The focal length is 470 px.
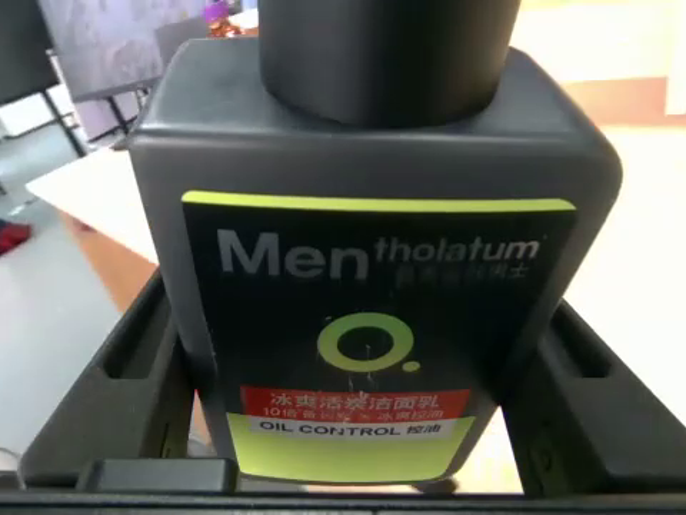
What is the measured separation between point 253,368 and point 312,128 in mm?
47

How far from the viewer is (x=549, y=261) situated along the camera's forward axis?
2.86 inches

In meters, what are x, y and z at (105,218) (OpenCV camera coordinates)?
(-0.364, -0.060, 0.687)

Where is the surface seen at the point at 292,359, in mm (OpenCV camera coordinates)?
(-9, 19, 84)

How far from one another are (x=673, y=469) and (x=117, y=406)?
0.083m

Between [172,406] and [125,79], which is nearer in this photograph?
[172,406]

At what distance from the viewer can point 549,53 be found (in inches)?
25.02

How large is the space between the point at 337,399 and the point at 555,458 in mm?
39

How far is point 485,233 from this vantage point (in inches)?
2.69

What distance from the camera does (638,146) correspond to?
460mm

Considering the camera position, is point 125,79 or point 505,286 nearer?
point 505,286

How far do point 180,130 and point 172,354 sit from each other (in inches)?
1.70

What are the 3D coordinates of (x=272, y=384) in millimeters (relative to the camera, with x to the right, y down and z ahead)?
(-14, 24, 88)

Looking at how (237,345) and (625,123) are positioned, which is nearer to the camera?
(237,345)

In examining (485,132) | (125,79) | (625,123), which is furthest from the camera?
(125,79)

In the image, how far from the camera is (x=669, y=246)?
0.340 meters

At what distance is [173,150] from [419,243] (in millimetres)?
36

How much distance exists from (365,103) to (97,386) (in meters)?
0.063

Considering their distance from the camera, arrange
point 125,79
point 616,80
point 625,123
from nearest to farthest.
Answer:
point 625,123, point 616,80, point 125,79

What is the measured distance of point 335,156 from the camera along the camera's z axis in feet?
0.200

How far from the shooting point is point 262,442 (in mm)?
102

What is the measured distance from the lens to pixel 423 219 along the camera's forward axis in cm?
6.6

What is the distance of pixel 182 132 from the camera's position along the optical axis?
0.196 feet
